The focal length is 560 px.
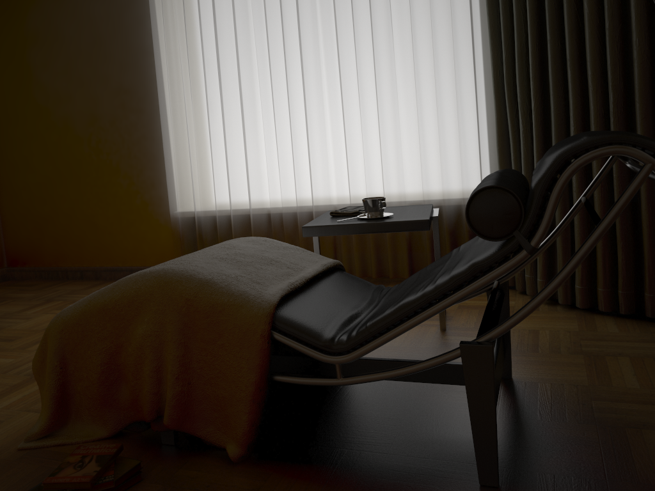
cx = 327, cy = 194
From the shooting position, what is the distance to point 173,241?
12.5 feet

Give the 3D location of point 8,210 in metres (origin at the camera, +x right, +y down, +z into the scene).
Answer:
(-2.50, 0.13, 4.43)

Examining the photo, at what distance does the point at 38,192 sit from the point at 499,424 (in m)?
3.88

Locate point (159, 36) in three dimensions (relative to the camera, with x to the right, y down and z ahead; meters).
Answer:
(-1.09, -1.03, 3.68)

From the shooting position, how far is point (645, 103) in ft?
7.20

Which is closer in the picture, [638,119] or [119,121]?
[638,119]

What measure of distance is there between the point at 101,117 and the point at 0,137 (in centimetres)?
101

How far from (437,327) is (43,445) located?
1549 millimetres

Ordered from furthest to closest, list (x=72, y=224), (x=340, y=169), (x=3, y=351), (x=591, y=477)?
(x=72, y=224), (x=340, y=169), (x=3, y=351), (x=591, y=477)

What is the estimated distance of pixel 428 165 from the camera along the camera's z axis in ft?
10.3

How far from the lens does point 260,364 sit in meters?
1.48

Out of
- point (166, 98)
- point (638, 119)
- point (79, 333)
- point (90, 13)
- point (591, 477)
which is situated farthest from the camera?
point (90, 13)

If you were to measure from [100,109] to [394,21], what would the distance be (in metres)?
2.20

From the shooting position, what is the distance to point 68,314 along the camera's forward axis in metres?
1.74

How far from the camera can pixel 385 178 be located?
321cm

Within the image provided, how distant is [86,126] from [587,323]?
136 inches

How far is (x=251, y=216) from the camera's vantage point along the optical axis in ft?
11.6

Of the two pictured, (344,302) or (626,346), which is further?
(626,346)

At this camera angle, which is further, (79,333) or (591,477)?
(79,333)

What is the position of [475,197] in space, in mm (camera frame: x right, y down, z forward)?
(340, 7, 1296)

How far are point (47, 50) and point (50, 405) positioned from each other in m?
3.19

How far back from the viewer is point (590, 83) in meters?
2.35

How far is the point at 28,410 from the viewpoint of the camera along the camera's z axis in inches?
77.3
